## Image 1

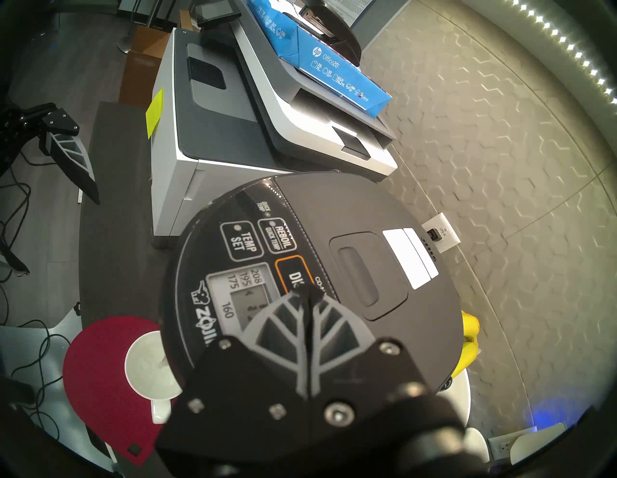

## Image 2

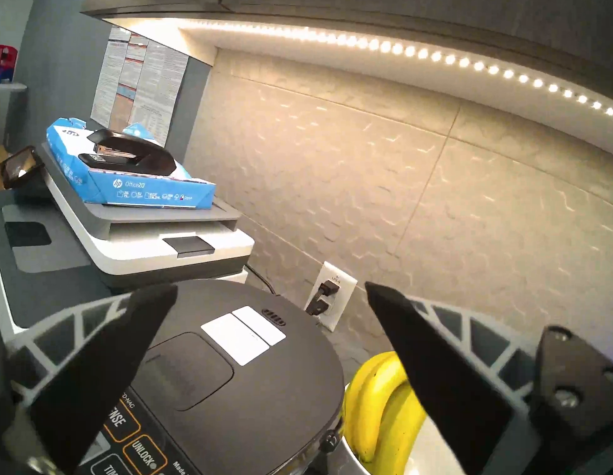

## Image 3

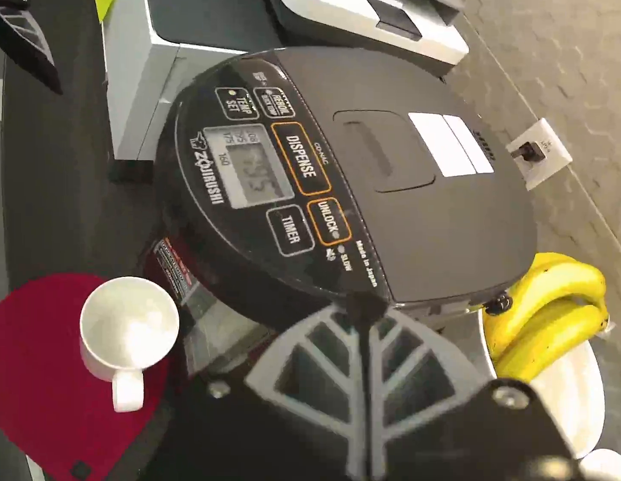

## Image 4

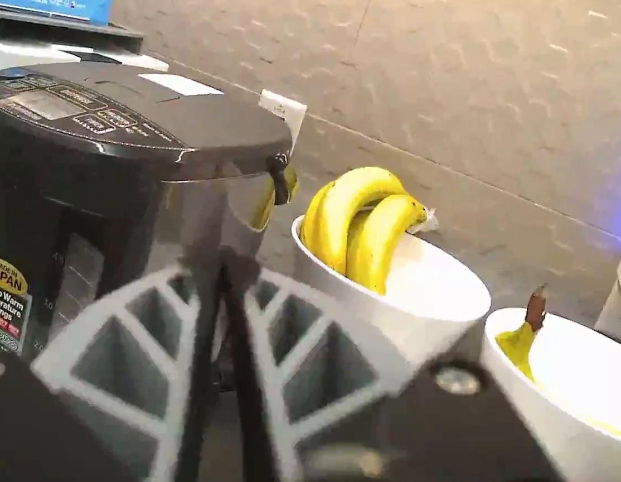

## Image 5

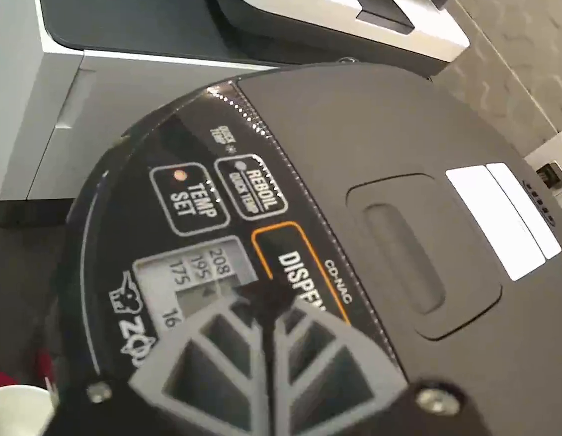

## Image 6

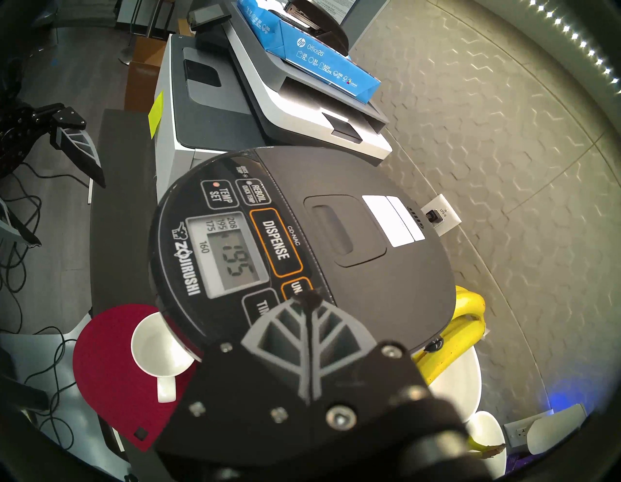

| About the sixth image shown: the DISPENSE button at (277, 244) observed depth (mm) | 133 |
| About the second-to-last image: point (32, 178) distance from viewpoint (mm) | 374 |
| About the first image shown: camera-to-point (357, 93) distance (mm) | 364 |
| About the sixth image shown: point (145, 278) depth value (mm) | 375 |
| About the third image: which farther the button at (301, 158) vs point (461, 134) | point (461, 134) |
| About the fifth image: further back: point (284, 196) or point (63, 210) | point (63, 210) |
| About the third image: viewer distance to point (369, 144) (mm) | 234 |
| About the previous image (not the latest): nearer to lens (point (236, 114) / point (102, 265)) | point (102, 265) |
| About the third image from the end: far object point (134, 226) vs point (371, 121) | point (371, 121) |
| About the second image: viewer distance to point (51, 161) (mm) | 445 |
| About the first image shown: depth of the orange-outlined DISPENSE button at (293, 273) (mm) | 123 |
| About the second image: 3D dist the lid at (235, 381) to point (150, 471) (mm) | 86 |
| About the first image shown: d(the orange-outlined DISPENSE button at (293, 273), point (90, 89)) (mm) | 2405 |
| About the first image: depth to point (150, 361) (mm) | 248 |
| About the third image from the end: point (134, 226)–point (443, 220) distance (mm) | 490 |
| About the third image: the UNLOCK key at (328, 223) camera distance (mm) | 197 |
